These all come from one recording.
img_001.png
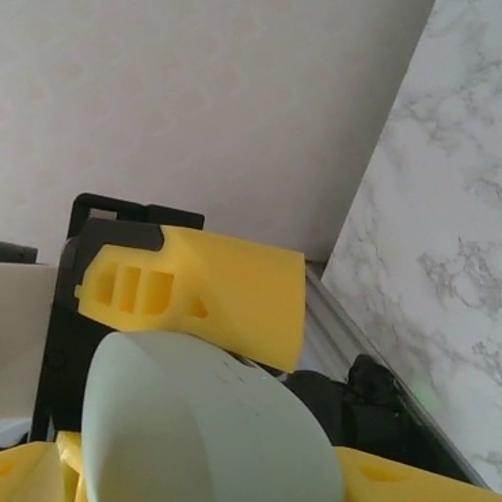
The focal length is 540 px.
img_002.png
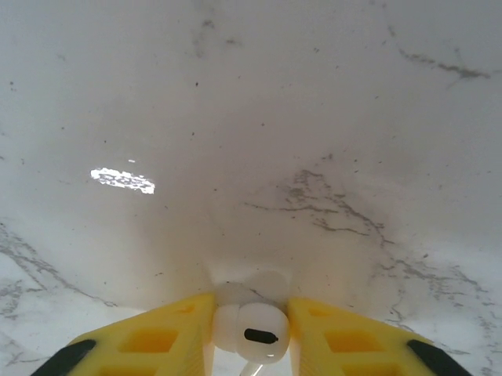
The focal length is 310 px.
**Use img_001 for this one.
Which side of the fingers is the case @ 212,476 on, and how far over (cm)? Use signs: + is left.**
-0.3

